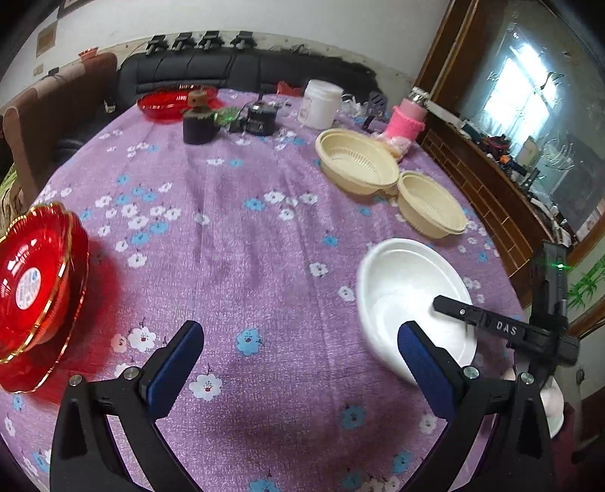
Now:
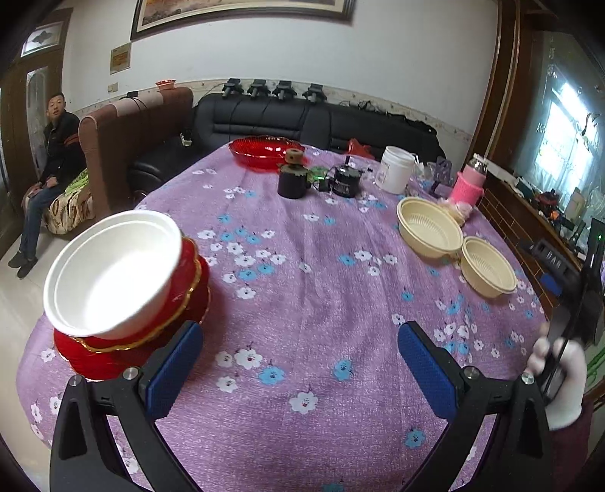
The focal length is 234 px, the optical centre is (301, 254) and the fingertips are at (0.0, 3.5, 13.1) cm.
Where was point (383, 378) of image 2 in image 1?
[302, 348]
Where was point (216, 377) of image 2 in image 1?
[114, 365]
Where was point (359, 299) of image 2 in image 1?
[267, 249]
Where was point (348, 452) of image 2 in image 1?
[271, 442]
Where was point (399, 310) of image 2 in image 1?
[320, 258]
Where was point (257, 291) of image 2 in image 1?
[148, 256]
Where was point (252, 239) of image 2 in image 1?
[148, 197]
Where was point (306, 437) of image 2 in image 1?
[216, 429]
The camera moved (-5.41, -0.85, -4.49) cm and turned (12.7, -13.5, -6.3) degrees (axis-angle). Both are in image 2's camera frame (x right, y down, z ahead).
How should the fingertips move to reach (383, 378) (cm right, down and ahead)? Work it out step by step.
In image 1: (302, 348)
Lens distortion: too large to triangulate
Depth by eye ≈ 20.8 cm
Right of the camera ≈ 8.7 cm
Down from the camera ≈ 12.9 cm
From the fingertips = (right, down, depth) - fingertips = (8.7, 12.9, 20.8) - (0.0, 3.5, 13.1) = (8.7, 9.4, 7.7) cm
Between the fingers? no
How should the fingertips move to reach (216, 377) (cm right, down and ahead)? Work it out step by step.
In image 1: (114, 365)
Lens distortion: too large to triangulate
Depth by eye ≈ 18.7 cm
Right of the camera ≈ -7.9 cm
Down from the camera ≈ 11.5 cm
From the fingertips = (right, down, depth) - fingertips = (-7.9, 11.5, 18.7) - (0.0, 3.5, 13.1) = (-7.9, 8.0, 5.6) cm
Between the fingers? no
